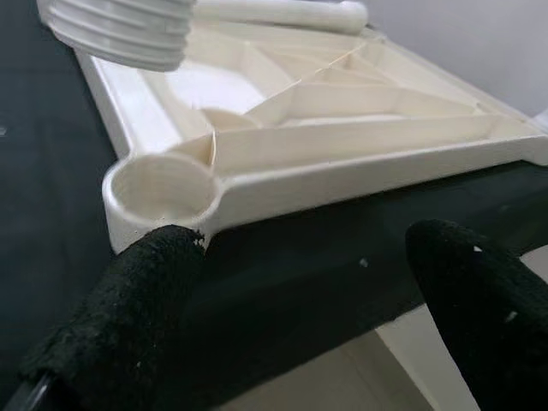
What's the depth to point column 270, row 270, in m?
approx. 0.187 metres

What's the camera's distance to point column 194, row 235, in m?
approx. 0.099 metres

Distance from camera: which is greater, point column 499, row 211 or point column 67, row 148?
point column 499, row 211

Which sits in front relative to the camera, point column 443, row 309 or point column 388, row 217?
point column 443, row 309

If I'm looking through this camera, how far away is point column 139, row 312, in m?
approx. 0.065 metres

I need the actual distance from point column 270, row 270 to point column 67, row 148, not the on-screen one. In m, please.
approx. 0.147 metres

